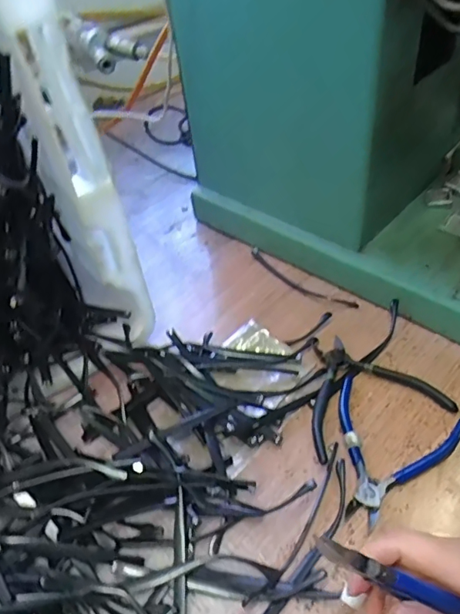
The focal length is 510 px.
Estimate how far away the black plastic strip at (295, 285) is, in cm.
53.7
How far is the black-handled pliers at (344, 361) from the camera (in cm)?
43.2
